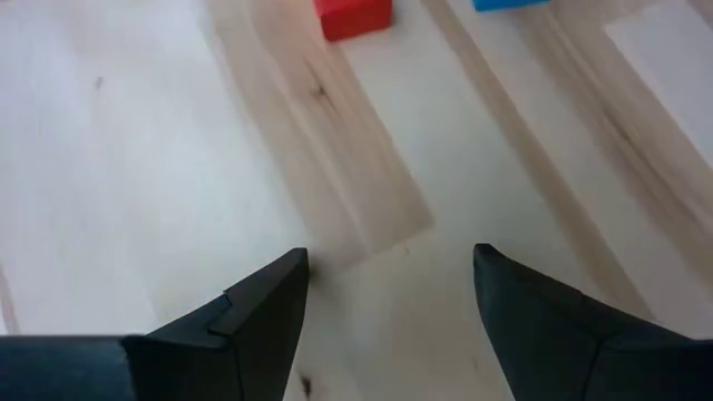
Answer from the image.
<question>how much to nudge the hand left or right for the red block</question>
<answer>left: 0.013 m</answer>
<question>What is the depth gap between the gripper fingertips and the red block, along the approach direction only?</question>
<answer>0.024 m</answer>
